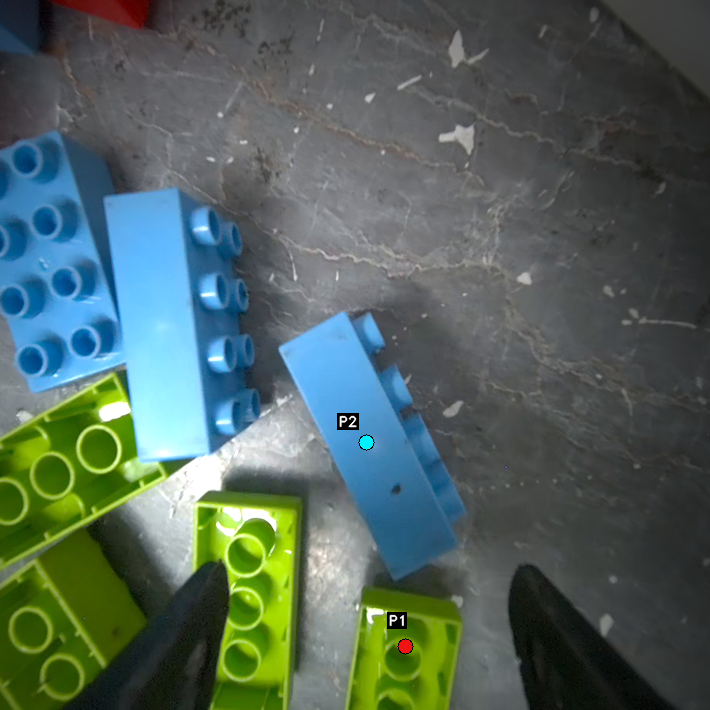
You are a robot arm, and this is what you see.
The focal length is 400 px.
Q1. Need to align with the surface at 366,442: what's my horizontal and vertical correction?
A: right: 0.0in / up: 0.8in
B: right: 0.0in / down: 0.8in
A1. A

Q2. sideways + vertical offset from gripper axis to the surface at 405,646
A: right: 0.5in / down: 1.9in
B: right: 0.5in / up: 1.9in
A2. A

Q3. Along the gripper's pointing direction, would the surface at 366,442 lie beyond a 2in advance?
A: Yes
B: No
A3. B

